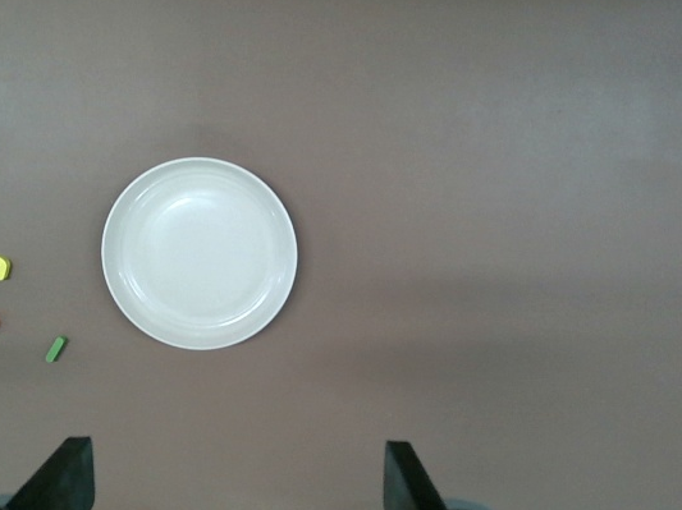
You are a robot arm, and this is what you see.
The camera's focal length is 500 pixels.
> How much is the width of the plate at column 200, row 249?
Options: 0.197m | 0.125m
0.197m
